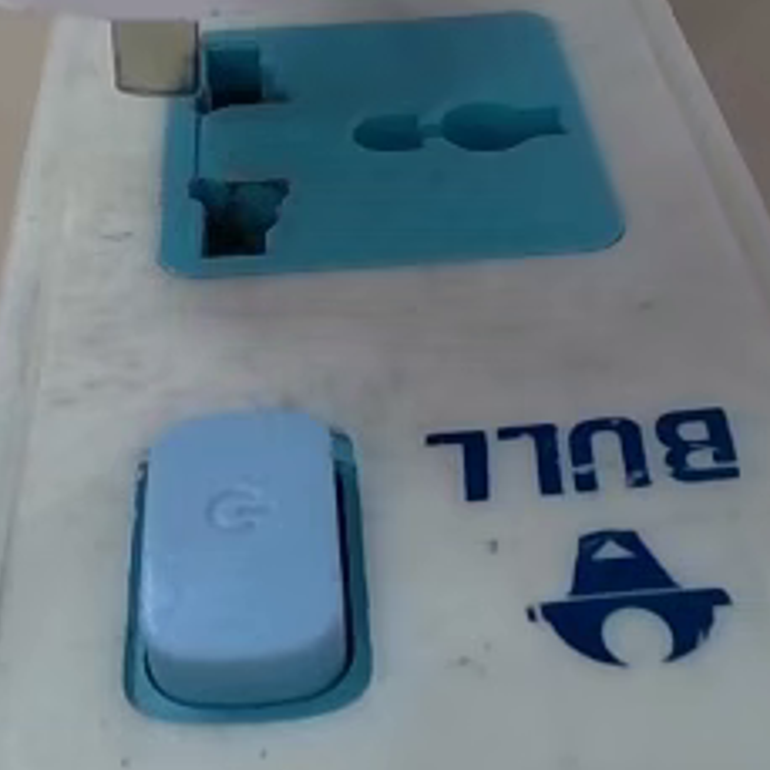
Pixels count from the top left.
Q: Grasp planning: width of the blue switch at x=237, y=532? Measure in inches.
A: 0.4
Q: Give the depth of the blue switch at x=237, y=532 relative to the camera. Measure in inches.
A: 2.8
Q: please estimate depth for the power strip at x=670, y=707
Measure in inches.
A: 2.5
Q: Tell me the distance between the blue switch at x=237, y=532 and the metal prong at x=156, y=52. Measure in inches.
A: 1.9
Q: depth of the metal prong at x=156, y=52
Measure in inches.
A: 4.1
